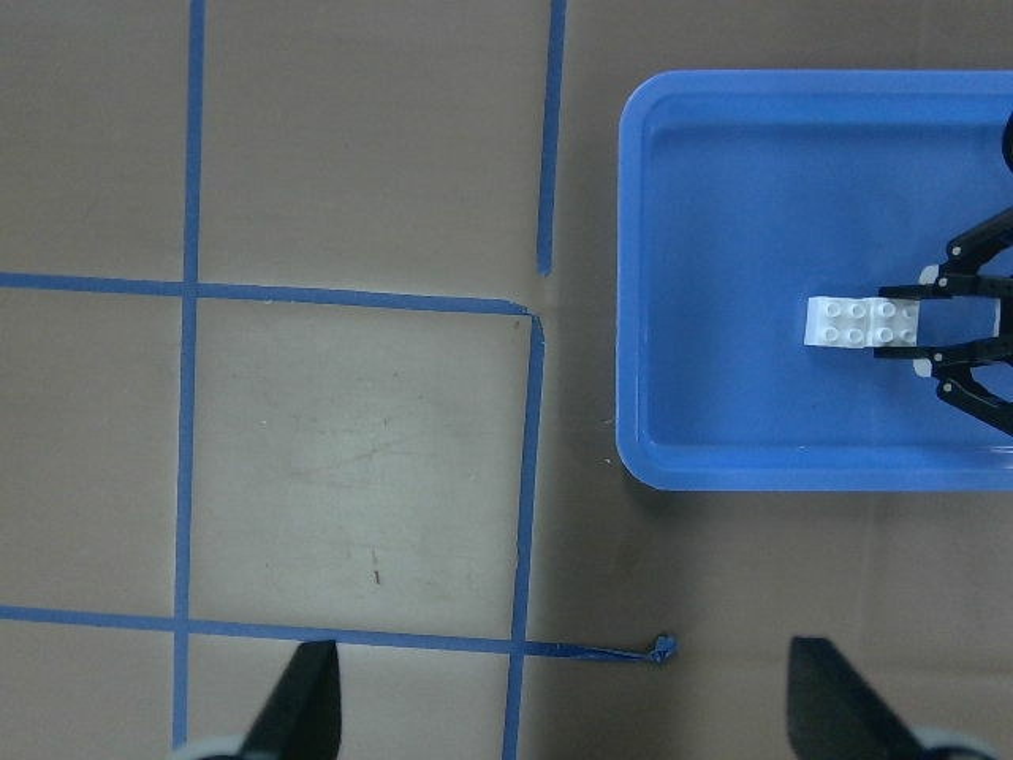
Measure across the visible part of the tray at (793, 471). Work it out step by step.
Physical size ≈ 26.4 cm
Opposite edges: (814, 70), (814, 490)
Size in pixels = 490 − 70 = 420 px
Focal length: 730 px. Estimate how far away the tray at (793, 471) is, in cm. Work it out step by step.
Depth = focal length × physical size / size in pixels = 730 × 26.4 / 420 = 45.9 cm
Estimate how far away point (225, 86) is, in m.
0.494
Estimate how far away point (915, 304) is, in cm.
47.2
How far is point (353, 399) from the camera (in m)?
0.510
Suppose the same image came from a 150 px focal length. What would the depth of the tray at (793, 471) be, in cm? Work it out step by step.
Depth = focal length × physical size / size in pixels = 150 × 26.4 / 420 = 9.4 cm
